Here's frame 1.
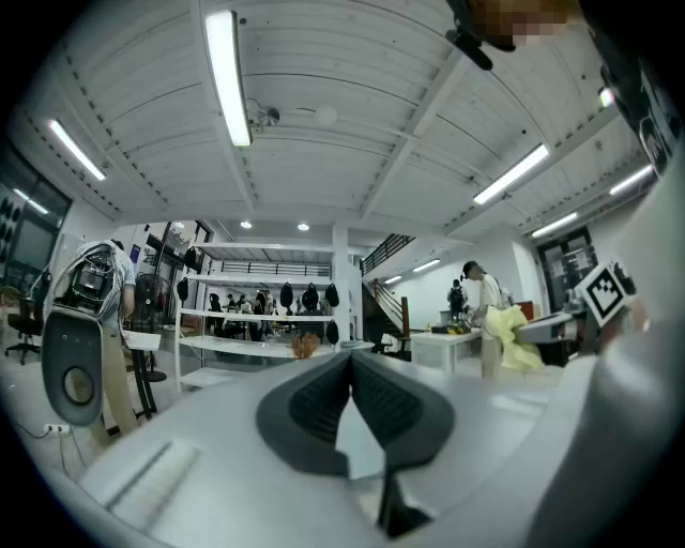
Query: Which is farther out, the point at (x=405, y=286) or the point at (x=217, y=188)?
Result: point at (x=405, y=286)
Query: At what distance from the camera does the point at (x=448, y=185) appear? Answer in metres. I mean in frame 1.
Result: 2.09
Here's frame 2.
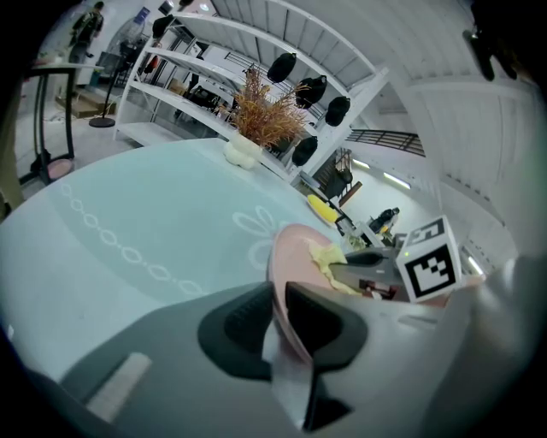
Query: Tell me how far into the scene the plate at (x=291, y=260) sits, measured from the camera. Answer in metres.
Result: 0.19
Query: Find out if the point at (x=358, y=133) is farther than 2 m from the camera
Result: Yep
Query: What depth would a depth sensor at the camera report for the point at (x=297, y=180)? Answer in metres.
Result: 1.22
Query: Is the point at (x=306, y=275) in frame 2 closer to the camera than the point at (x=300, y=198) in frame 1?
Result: Yep
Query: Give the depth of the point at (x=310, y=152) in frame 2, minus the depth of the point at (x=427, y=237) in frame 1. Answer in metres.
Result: -2.42
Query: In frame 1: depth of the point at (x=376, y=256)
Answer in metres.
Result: 6.88
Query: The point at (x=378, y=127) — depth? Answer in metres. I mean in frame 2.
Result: 3.63
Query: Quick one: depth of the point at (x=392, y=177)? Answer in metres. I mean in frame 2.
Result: 3.37
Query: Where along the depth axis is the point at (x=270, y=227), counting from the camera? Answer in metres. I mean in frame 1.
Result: 4.67
